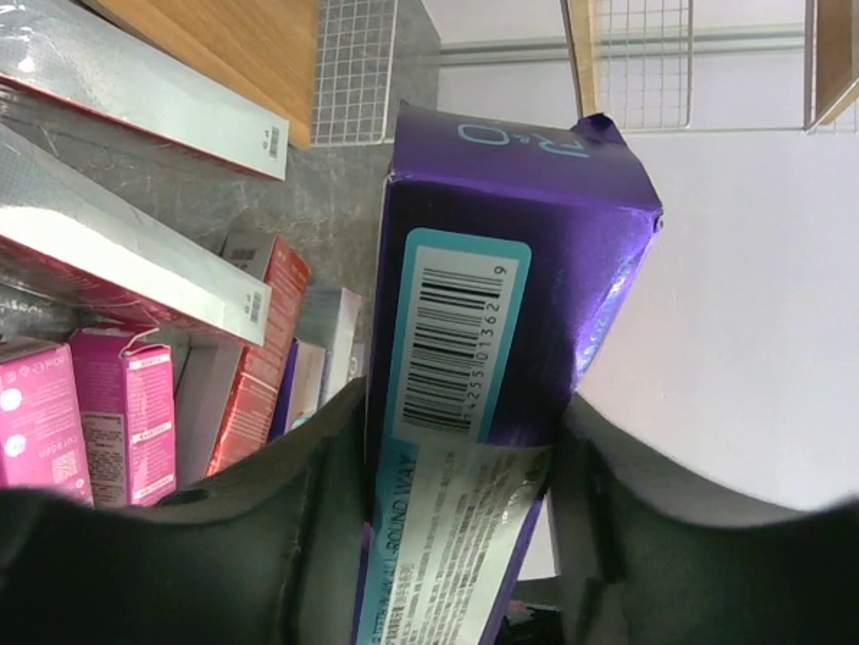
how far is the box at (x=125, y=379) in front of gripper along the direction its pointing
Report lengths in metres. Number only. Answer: 0.070
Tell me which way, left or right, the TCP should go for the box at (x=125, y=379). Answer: left
